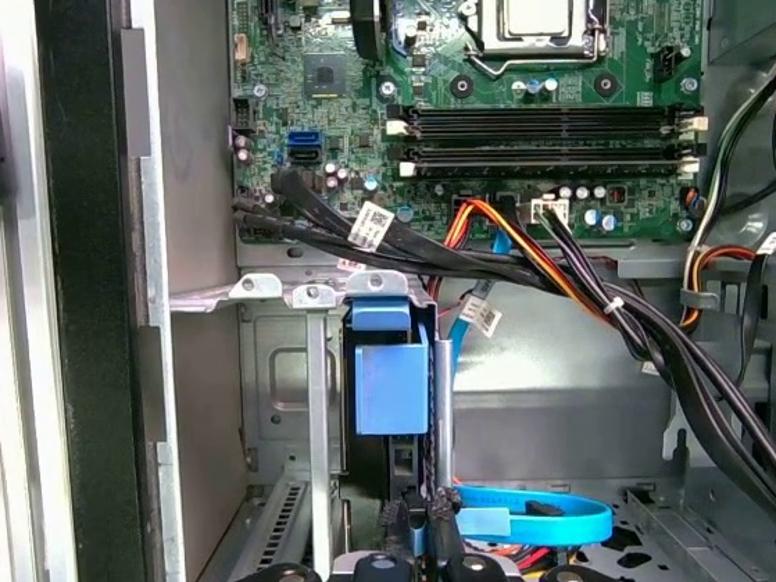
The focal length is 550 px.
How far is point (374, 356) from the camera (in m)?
0.158
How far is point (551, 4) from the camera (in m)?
0.277
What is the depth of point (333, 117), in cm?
28.7
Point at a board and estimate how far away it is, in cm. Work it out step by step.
Pixel: (654, 3)
Edge pixels: (253, 104), (697, 104)
Size in pixels = 697 - 253 = 444 px
Real size: about 23.0 cm
Distance from the camera = focal length * real size / size in pixels = 550 * 23.0 / 444 = 28.5 cm
